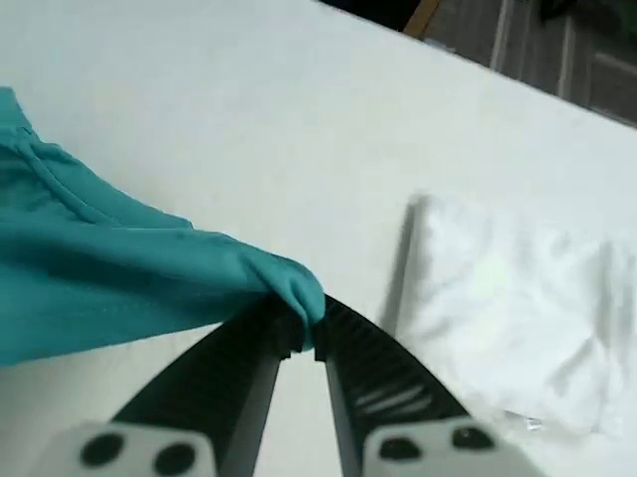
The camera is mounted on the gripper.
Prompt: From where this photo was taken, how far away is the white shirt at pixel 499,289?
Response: 30.0 cm.

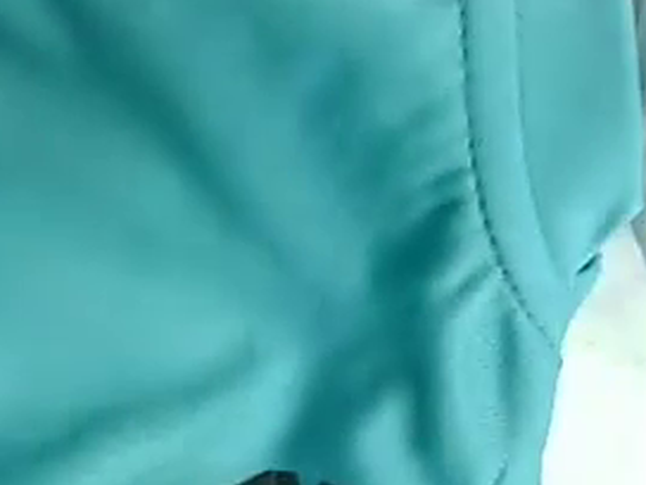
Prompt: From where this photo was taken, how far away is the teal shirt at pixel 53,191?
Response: 18.9 cm.

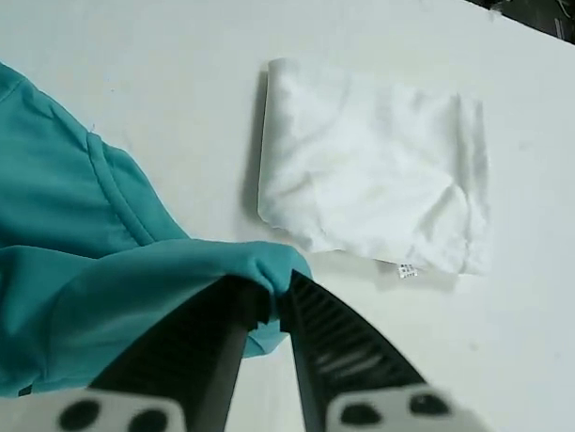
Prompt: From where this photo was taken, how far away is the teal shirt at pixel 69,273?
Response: 19.6 cm.

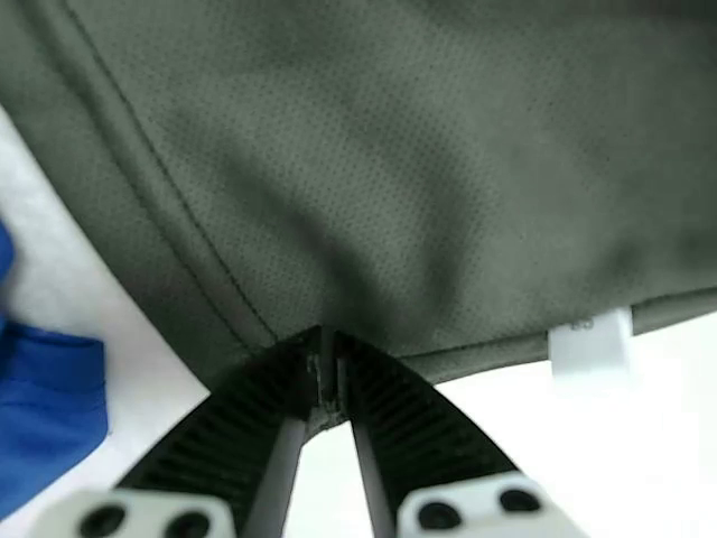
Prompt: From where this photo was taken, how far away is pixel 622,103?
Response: 13.0 cm.

